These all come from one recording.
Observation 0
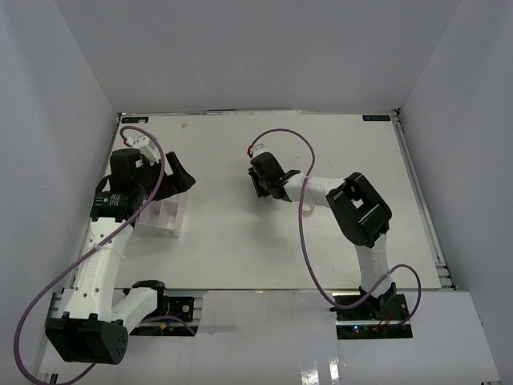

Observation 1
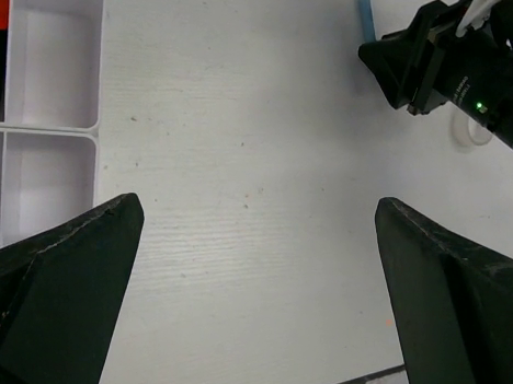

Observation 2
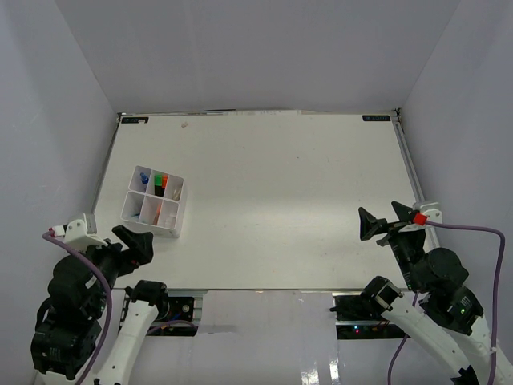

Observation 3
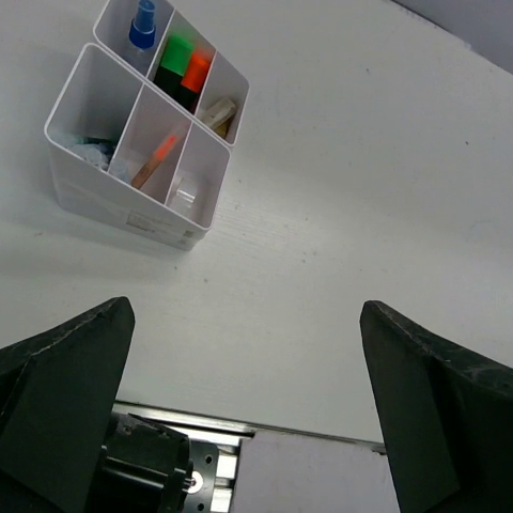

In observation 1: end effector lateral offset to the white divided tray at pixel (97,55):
Left: 110 millimeters
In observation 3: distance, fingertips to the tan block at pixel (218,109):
386 millimeters
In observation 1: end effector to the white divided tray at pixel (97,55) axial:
147 millimeters
